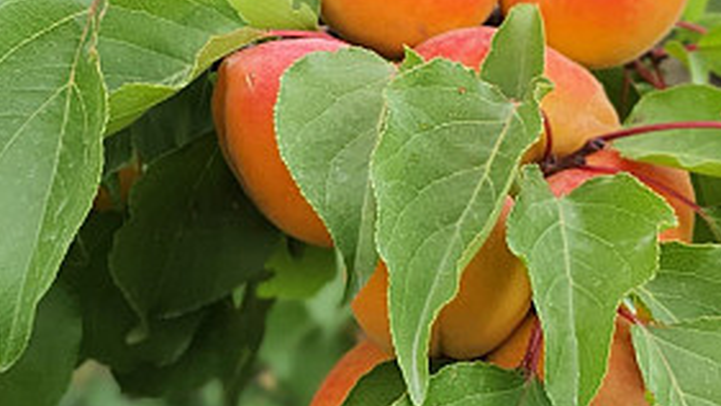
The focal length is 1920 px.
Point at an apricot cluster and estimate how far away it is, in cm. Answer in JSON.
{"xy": [450, 14], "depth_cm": 46.3}
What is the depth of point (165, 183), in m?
0.46
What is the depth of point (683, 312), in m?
0.41
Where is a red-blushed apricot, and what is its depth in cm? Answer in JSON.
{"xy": [260, 132], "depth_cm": 43.0}
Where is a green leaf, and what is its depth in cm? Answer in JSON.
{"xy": [3, 134], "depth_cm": 40.4}
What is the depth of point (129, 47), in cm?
41.9
